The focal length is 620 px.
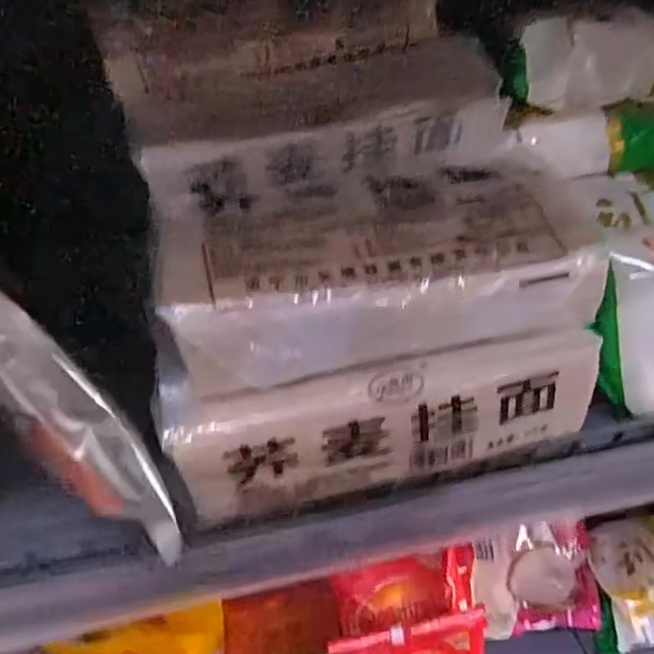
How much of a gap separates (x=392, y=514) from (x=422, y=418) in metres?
0.109

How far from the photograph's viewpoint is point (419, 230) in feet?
1.128

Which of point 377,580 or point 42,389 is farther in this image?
point 377,580

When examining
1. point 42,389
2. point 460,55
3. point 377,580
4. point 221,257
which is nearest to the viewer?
point 42,389

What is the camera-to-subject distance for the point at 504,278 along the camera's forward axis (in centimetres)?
33.0

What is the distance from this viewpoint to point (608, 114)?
1.582ft

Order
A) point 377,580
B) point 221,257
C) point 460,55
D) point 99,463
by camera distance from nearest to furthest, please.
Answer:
1. point 99,463
2. point 221,257
3. point 460,55
4. point 377,580

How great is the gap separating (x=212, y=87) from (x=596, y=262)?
0.271 m

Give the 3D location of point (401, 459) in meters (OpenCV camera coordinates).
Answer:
(0.041, 0.074, 0.349)

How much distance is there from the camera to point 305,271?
0.319m

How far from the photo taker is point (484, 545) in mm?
740

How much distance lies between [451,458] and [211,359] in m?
0.154

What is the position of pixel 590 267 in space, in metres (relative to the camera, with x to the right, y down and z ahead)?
(0.143, -0.032, 0.339)

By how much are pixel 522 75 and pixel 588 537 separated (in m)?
0.541

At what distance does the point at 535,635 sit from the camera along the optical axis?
2.386 feet

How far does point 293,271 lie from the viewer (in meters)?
0.319

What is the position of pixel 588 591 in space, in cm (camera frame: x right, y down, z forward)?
(30.0, 30.4, 71.6)

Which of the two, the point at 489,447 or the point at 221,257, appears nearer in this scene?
the point at 221,257

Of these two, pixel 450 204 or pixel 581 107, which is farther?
pixel 581 107

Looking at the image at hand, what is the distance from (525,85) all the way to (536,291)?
0.634 feet

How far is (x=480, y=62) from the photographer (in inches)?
16.92

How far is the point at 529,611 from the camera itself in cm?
73.0

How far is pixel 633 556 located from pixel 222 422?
602 millimetres
